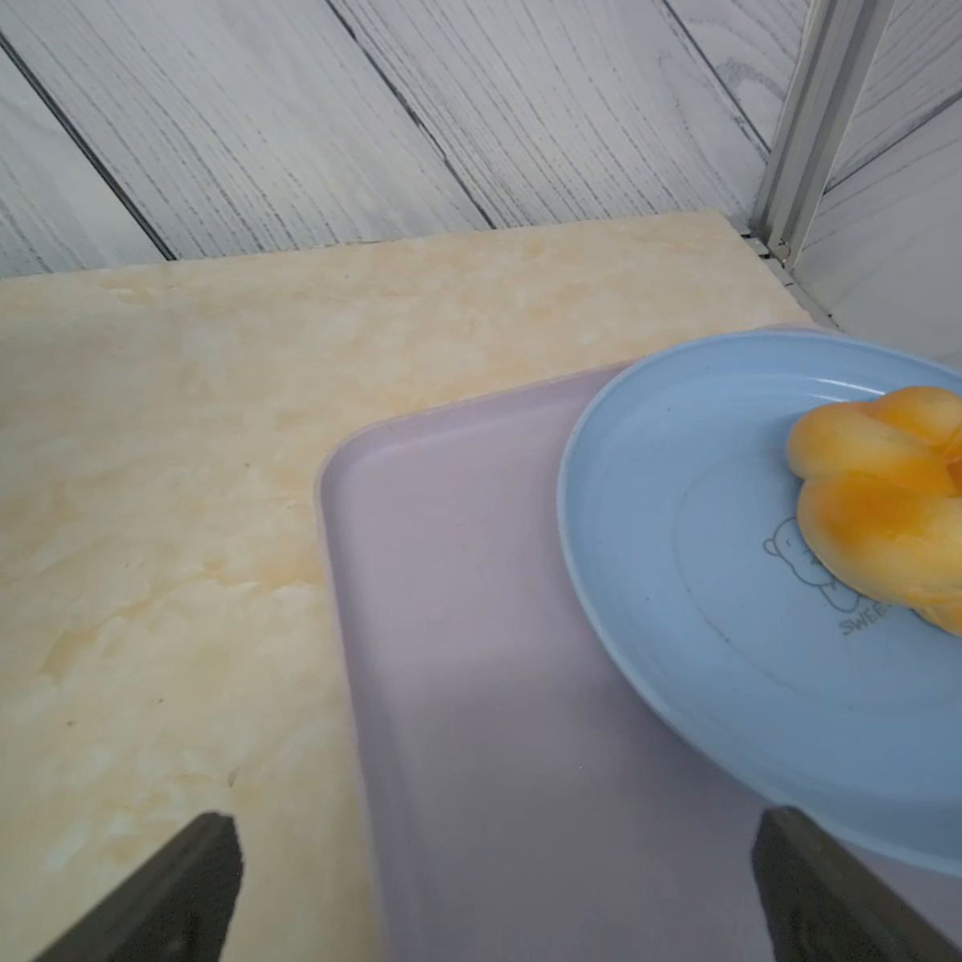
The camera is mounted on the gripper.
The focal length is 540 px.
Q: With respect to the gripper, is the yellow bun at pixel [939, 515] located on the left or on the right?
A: For the yellow bun at pixel [939, 515], it's right.
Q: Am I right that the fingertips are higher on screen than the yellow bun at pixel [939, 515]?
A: No.
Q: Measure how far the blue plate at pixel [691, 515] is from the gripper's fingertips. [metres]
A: Estimated at 0.140 metres.
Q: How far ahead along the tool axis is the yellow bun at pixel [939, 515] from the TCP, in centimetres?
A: 8.1 centimetres.
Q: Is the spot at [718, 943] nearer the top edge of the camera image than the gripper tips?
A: No.
